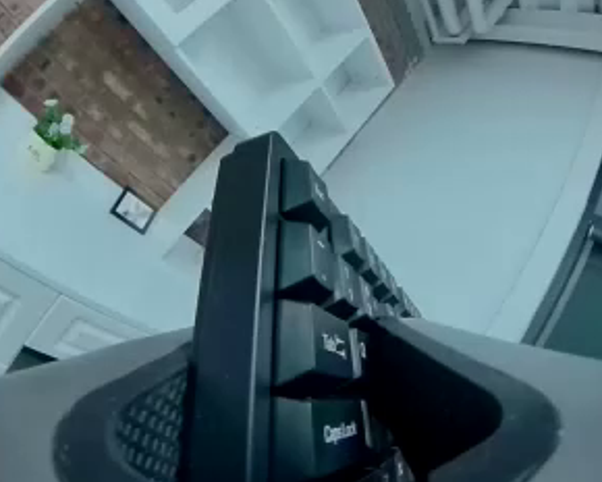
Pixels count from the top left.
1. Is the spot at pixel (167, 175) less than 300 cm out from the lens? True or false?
True
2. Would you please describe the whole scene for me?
A black keyboard is held on its edge between the dark jaws of a gripper in the foreground. Behind it, the tilted view shows white shelving, pale surfaces and sections of brick-patterned wall. A small potted plant with white flowers and a dark-framed item sit on a white surface to the left.
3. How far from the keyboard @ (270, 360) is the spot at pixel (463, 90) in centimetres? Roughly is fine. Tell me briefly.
Close to 179 cm.
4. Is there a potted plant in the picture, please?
Yes, there is.
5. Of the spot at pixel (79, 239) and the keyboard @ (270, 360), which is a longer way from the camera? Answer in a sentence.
The more distant is the spot at pixel (79, 239).
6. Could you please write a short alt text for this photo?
A gripper holds a black keyboard up on its edge in a room with white furniture.
